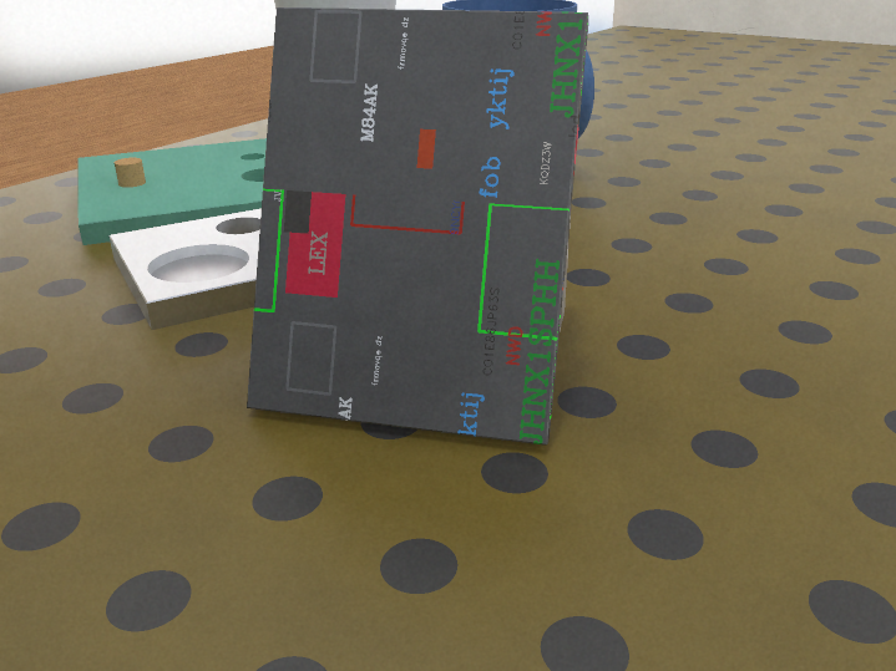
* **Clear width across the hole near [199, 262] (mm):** 41 millimeters
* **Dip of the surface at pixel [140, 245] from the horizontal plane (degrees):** 0 degrees
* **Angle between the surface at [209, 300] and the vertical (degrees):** 0 degrees
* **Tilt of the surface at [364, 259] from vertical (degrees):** 25 degrees
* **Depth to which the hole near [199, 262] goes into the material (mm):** 5 millimeters
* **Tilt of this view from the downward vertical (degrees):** 62 degrees
